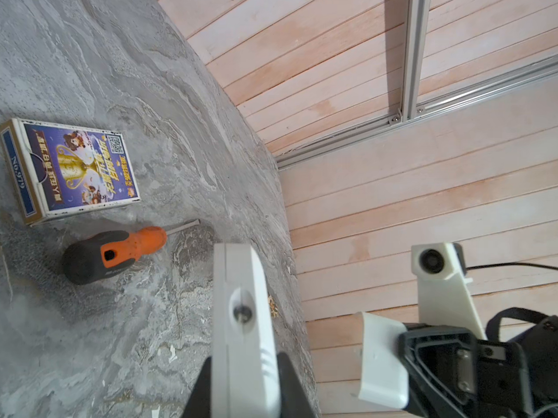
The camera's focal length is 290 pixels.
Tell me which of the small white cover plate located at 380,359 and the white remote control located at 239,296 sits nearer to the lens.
the white remote control
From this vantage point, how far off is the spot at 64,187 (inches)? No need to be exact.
7 inches
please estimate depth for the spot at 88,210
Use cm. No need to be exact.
19 centimetres
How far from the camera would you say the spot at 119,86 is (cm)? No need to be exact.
28 centimetres
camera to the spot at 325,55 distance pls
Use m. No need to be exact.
0.63 metres
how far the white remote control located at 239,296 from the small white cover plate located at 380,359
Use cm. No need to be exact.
17 centimetres
